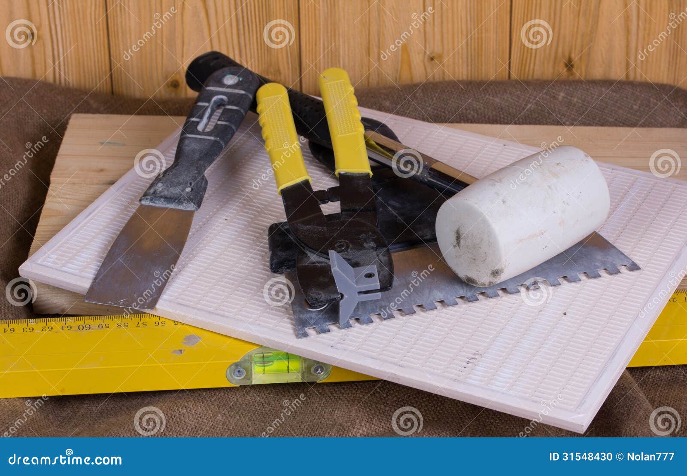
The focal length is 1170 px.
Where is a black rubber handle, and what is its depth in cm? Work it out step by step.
Position in the image: (297, 100)
Opposite edges: (192, 63), (396, 139)
Size in the image = sqrt((396 - 192)^2 + (139 - 63)^2) = 218 px
Real size: about 14.1 cm
Distance = focal length * real size / size in the image = 1170 * 14.1 / 218 = 75.7 cm
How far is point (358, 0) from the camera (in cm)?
90.4
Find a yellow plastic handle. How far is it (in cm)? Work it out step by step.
Position in the image: (280, 136)
Opposite edges: (268, 84), (293, 184)
Size in the image = sqrt((293 - 268)^2 + (184 - 84)^2) = 103 px
Real size: about 6.2 cm
Distance = focal length * real size / size in the image = 1170 * 6.2 / 103 = 70.4 cm
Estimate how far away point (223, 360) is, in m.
0.664
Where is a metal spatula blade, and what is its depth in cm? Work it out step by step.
Position in the image: (141, 258)
Opposite edges: (106, 304), (178, 209)
Size in the image = sqrt((178 - 106)^2 + (304 - 209)^2) = 119 px
Real size: about 6.9 cm
Distance = focal length * real size / size in the image = 1170 * 6.9 / 119 = 67.8 cm
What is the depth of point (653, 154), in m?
0.812
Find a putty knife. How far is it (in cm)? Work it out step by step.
Position in the image: (174, 197)
Opposite edges: (114, 305), (242, 69)
Size in the image = sqrt((242 - 114)^2 + (305 - 69)^2) = 268 px
Real size: about 15.8 cm
Distance = focal length * real size / size in the image = 1170 * 15.8 / 268 = 69.0 cm
